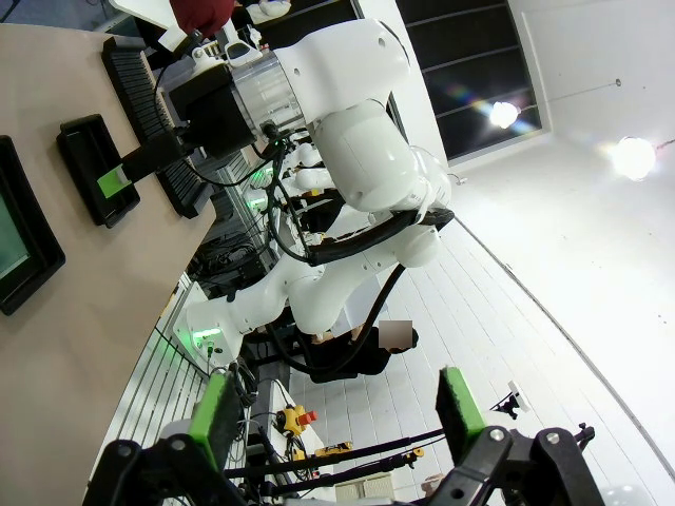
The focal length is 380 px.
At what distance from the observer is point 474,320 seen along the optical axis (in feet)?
8.884

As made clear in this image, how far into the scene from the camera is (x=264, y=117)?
0.351 meters

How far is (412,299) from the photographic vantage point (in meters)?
3.231

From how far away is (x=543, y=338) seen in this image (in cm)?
227.2

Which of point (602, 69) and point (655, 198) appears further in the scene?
point (602, 69)

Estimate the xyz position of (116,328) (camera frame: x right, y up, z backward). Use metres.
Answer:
(-0.340, -0.109, -0.507)

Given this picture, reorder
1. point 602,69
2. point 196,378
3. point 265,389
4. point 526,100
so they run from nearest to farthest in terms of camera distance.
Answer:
1. point 196,378
2. point 265,389
3. point 602,69
4. point 526,100

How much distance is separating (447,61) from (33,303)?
5.077 m

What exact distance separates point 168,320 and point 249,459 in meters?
0.477

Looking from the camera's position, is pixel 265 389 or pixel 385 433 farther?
pixel 385 433

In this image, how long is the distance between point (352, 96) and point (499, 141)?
5.151m

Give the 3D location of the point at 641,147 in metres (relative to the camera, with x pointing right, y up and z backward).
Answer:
(3.029, 1.105, -2.817)

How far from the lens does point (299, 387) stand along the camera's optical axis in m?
2.969

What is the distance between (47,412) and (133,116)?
0.658 m

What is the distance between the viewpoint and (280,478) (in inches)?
38.19

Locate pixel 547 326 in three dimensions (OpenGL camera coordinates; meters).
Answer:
(1.440, -0.474, -2.321)

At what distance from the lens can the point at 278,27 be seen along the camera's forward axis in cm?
418.4

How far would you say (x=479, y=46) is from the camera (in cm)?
424.2

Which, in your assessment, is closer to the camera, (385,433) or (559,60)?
(385,433)

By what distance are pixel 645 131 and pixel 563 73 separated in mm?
1391

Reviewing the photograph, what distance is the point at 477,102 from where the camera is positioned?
456.2 centimetres

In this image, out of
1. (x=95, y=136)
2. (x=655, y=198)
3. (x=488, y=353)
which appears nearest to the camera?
(x=95, y=136)

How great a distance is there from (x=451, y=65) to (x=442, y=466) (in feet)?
14.838
